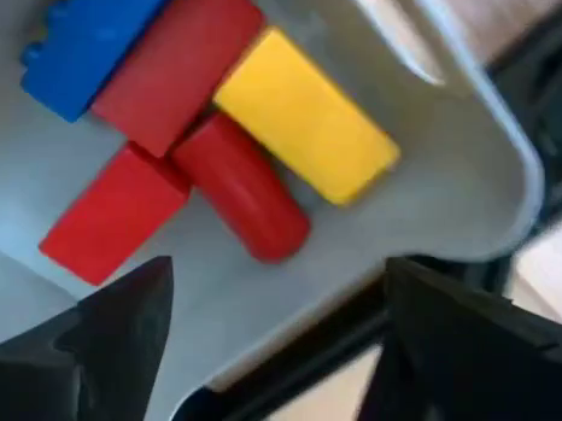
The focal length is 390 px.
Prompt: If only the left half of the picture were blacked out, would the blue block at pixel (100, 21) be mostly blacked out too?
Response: yes

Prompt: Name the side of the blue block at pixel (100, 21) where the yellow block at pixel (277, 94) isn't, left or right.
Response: left

